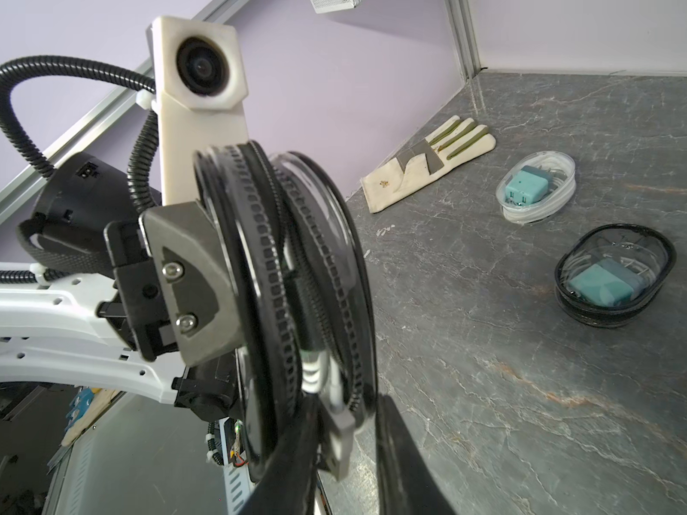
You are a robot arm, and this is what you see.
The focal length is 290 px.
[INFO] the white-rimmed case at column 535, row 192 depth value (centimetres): 38.1
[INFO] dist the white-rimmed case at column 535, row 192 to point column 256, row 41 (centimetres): 50.9
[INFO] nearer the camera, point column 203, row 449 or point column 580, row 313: point column 580, row 313
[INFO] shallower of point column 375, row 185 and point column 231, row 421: point column 231, row 421
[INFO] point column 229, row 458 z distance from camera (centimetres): 42.1
